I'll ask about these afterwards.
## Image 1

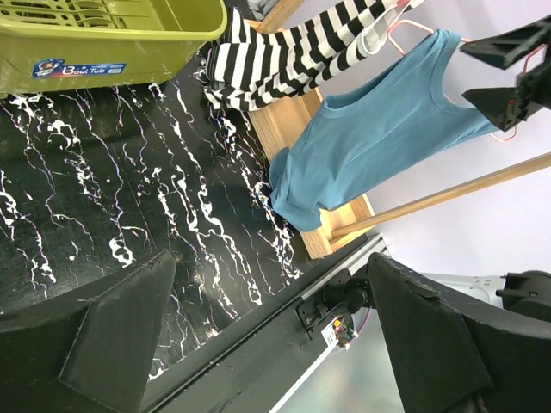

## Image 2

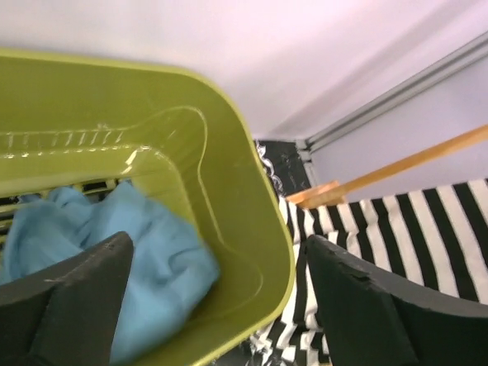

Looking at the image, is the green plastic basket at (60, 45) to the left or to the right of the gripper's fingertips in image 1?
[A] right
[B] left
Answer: B
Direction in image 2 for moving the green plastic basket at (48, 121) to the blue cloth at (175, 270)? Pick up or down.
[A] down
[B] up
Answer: A
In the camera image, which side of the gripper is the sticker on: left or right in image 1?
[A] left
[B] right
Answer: A
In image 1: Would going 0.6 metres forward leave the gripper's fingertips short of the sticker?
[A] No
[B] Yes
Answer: A
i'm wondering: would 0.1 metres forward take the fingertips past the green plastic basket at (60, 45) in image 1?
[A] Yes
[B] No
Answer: B
